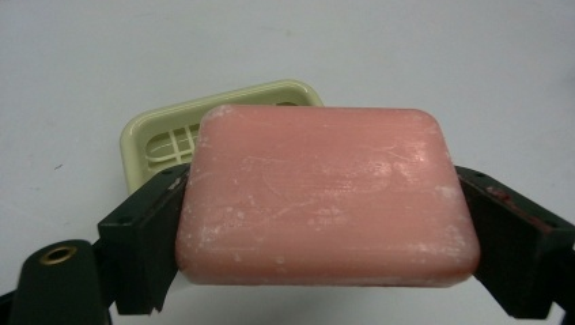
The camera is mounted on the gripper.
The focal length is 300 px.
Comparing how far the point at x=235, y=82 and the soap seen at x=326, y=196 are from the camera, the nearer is the soap seen at x=326, y=196.
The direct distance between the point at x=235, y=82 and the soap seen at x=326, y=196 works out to 184 mm.
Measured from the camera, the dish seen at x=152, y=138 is 178 mm away.
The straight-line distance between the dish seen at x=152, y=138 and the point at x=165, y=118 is 14 mm.
